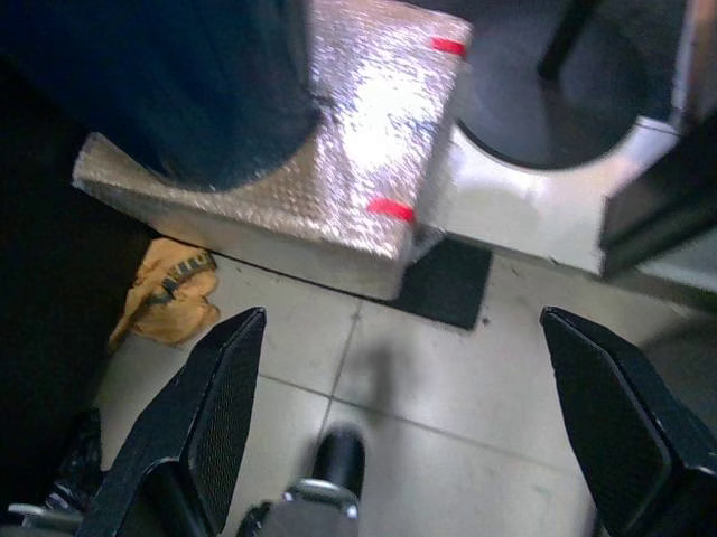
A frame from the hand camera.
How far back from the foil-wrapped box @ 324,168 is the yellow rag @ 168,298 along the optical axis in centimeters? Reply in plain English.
Relative to the camera, the yellow rag @ 168,298 is deeper than the foil-wrapped box @ 324,168 by 21.8 cm.
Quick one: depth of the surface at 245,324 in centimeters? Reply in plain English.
The surface at 245,324 appears at a camera distance of 9.8 cm.
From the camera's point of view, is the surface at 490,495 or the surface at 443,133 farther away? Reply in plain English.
Comparing the surface at 490,495 and the surface at 443,133, the more distant object is the surface at 490,495.
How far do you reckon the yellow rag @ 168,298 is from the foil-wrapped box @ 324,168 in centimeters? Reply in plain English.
The foil-wrapped box @ 324,168 lies at a distance from the yellow rag @ 168,298 of about 37.0 cm.
